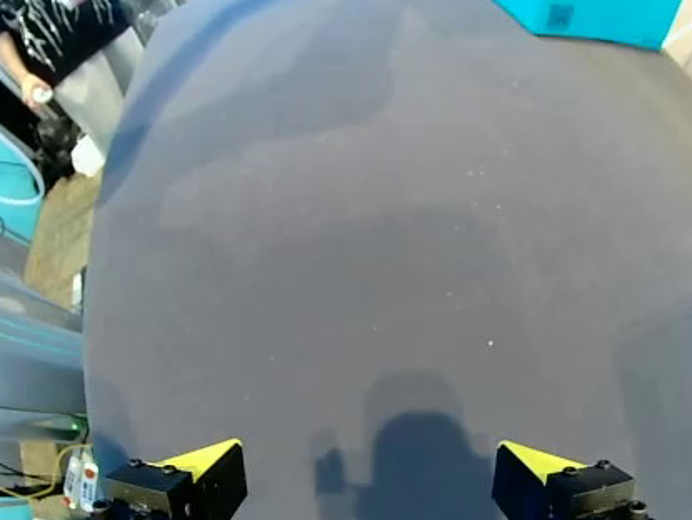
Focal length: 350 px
From where the picture was taken, the spot at column 534, row 127 is about 30.8 cm away.
Between the spot at column 507, row 107 and the spot at column 200, row 370, the one more in the foreground is the spot at column 200, row 370.
A string stretched from the spot at column 97, row 379 to the spot at column 507, row 107 would measure 52.0 cm.
The 3D distance between the spot at column 452, row 120 and the spot at column 437, row 210 comes to 11.2 cm.
